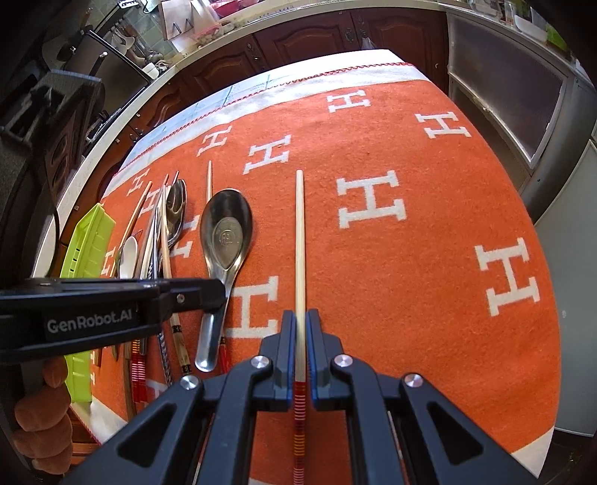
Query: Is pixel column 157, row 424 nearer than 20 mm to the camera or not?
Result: No
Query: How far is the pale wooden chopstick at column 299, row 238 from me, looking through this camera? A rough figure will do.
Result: Approx. 151 mm
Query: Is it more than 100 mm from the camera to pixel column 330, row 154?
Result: Yes
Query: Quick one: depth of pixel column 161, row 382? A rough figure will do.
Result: Approx. 141 mm
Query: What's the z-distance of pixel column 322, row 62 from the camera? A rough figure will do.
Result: Approx. 300 mm
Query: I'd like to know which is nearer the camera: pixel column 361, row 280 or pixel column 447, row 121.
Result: Pixel column 361, row 280
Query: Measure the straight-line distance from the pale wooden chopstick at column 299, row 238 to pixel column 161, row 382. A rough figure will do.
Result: Approx. 162 mm
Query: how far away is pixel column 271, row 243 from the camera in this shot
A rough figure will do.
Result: Approx. 161 mm
